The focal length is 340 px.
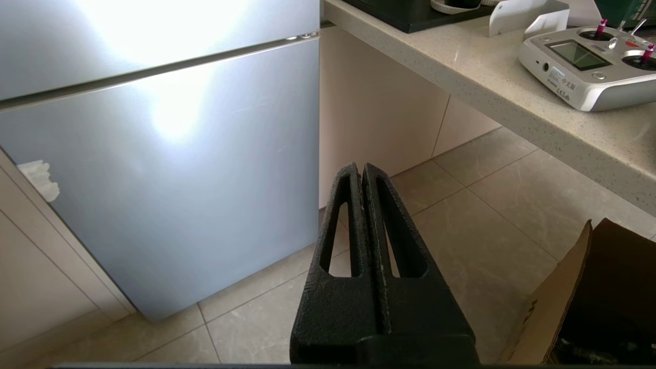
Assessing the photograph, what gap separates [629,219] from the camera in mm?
1401

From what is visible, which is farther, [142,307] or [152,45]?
[142,307]

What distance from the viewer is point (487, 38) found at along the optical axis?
2.050 ft

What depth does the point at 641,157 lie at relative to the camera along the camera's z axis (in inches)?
15.16

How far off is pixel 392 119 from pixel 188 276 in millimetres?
838

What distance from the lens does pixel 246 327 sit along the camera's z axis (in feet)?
3.572

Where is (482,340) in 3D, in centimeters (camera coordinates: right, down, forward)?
(48.5, 49.0, 105.9)

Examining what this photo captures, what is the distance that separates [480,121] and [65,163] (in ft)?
4.987

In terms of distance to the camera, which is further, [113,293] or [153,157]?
[113,293]

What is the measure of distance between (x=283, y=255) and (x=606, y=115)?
991mm

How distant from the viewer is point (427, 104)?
1269 mm

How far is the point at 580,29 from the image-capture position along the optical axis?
1.727 feet

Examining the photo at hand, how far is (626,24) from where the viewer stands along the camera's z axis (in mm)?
624

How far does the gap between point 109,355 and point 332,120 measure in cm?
98.2

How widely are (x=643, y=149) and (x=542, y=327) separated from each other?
1.969 ft

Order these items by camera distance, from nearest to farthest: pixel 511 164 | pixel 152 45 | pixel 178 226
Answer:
pixel 152 45 → pixel 178 226 → pixel 511 164

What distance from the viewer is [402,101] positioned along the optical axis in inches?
46.52

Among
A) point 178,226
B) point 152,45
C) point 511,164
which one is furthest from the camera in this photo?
point 511,164

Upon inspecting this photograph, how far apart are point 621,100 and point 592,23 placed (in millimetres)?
252

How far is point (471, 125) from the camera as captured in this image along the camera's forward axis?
154.6 cm

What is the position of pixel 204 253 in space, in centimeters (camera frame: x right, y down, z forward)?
(-35.5, 19.6, 98.5)

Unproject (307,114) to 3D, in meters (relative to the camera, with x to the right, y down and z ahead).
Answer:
(-0.053, -0.178, 0.876)

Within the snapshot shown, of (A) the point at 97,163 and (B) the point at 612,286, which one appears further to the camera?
(B) the point at 612,286
